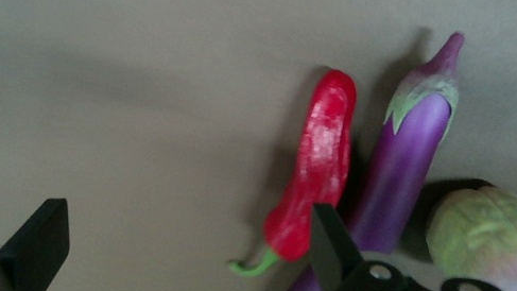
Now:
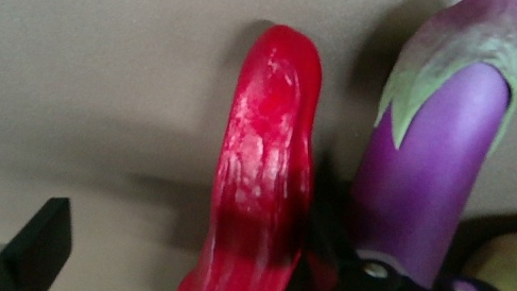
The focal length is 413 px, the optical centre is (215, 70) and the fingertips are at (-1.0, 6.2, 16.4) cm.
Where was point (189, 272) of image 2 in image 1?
[275, 206]
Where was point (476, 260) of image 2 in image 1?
[438, 204]
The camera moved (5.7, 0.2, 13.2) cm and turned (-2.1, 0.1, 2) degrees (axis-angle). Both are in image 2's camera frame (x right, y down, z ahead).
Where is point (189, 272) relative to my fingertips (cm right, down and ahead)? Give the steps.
In image 1: (275, 206)
Lens distortion: small
Without the rotation = (275, 206) rotated by (2.1, -0.1, -2) degrees = (278, 187)
Disparity in x = 278 − 189 = 89 px
Pixels from centre = 278 − 215 = 63 px
Depth = (focal length × move right − pixels from centre × move ahead) / disparity = (413 × 5.7 − 63 × 13.2) / 89 = (2354.1 − 831.6) / 89 = 1522.5 / 89 = 17.1 cm
Right of the camera = (x − centre x) × depth / focal length = (189 − 215) × 17.1 / 413 = -1.1 cm
Down from the camera = (y − centre y) × depth / focal length = (272 − 70) × 17.1 / 413 = 8.4 cm
From the fingertips = (right, down, depth) − fingertips = (-1.1, 8.4, 17.1) − (-1.0, 6.2, 16.4) = (-0.1, 2.2, 0.7) cm
Would the fingertips close on that exact spot? no
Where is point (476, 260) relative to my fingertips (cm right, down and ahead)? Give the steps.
In image 1: (438, 204)
Lens distortion: small
Without the rotation = (438, 204) rotated by (2.1, -0.1, -2) degrees = (439, 180)
Disparity in y = 180 − 260 = -80 px
Pixels from centre = 180 − 70 = 110 px
Depth = (focal length × move down − pixels from centre × move ahead) / disparity = (413 × 0.2 − 110 × 13.2) / (-80) = (82.6 − 1452) / (-80) = -1369.4 / (-80) = 17.1 cm
Right of the camera ≈ 10.9 cm
Down from the camera ≈ 8.0 cm
From the fingertips = (right, down, depth) − fingertips = (10.9, 8.0, 17.1) − (-1.0, 6.2, 16.4) = (11.9, 1.8, 0.7) cm
Would the fingertips close on that exact spot? no
